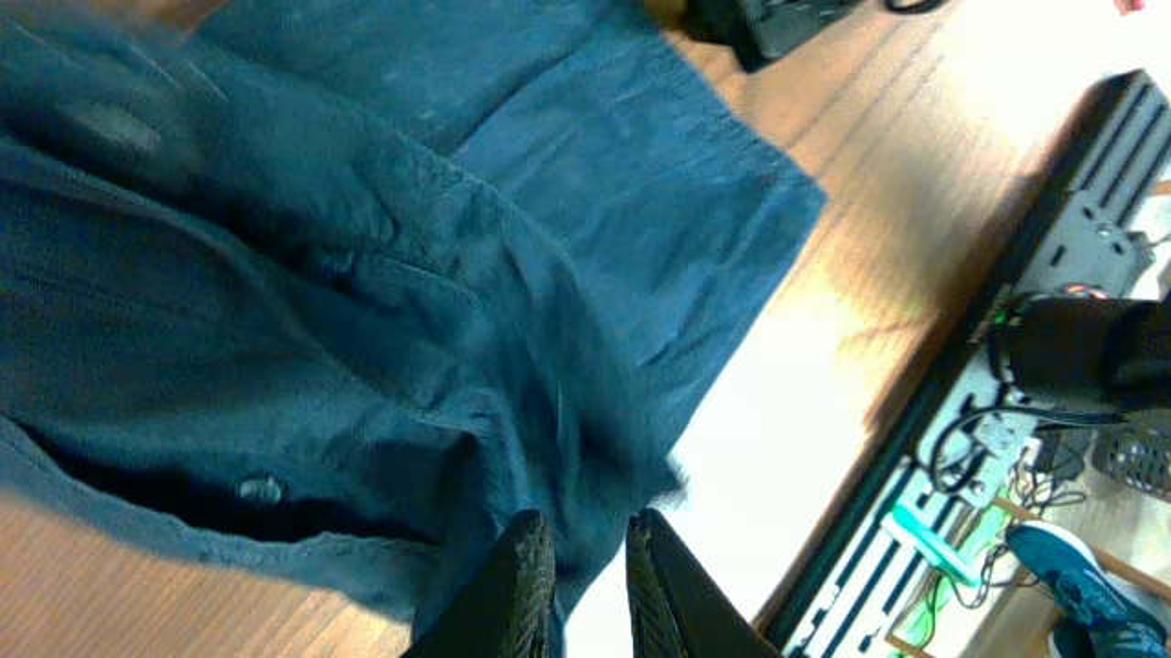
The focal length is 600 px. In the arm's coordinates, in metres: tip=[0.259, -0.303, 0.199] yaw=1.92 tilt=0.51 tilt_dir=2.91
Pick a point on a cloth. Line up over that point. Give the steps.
Cloth: pixel (392, 265)
Spot straight below the gripper: (471, 388)
Gap right in the image ≈ -0.034 m
Gap up in the image ≈ 0.055 m
Image right, in the arm's axes = (cos(yaw), sin(yaw)) = (cos(1.92), sin(1.92)) = (-0.342, 0.940)
Image up, in the arm's axes = (-sin(yaw), cos(yaw)) = (-0.940, -0.342)
Move = gap right × image right + gap up × image up = -0.034 × (-0.342, 0.940) + 0.055 × (-0.940, -0.342) = (-0.040, -0.051) m
Goal = tip + move = (0.259, -0.303) + (-0.040, -0.051) = (0.219, -0.354) m
Length of the move = √((-0.040)² + (-0.051)²) = 0.065 m
Lined up before the move (within 0.02 m)? 0.065 ≥ 0.02, so no
